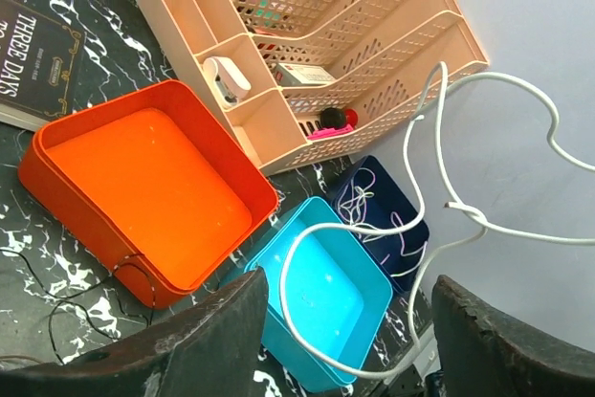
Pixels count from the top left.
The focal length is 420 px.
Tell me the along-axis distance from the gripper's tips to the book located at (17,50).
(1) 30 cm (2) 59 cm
1
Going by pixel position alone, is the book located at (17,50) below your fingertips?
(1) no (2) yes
1
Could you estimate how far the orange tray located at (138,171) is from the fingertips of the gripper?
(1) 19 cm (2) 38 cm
2
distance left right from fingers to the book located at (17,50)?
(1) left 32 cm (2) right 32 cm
1
